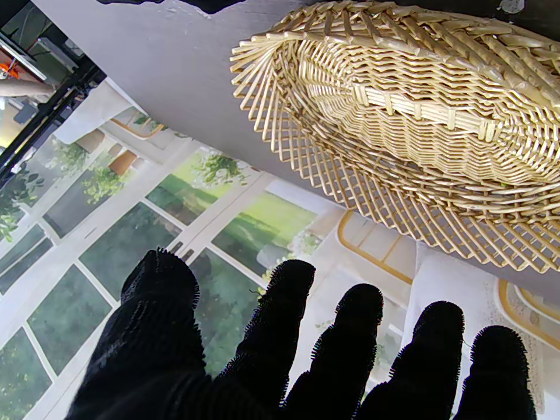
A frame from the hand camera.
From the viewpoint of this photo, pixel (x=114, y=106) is 35.6in away.
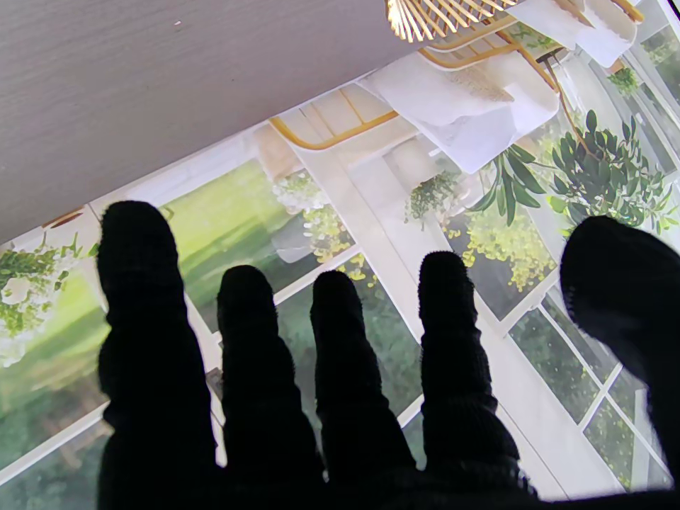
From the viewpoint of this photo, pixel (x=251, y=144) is 21.0in away.
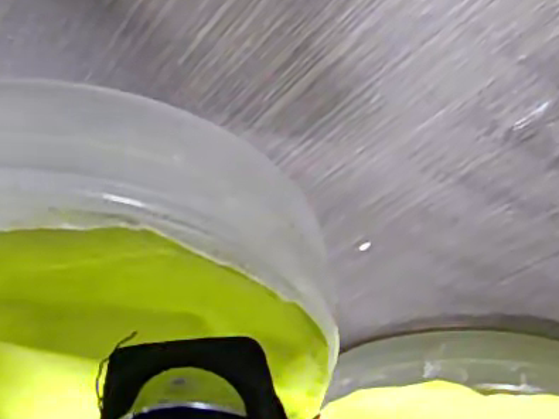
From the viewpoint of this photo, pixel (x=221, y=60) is 5.9in away.
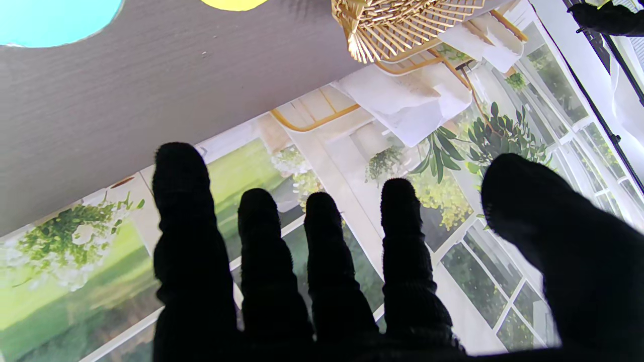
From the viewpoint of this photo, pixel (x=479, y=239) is 24.3in away.
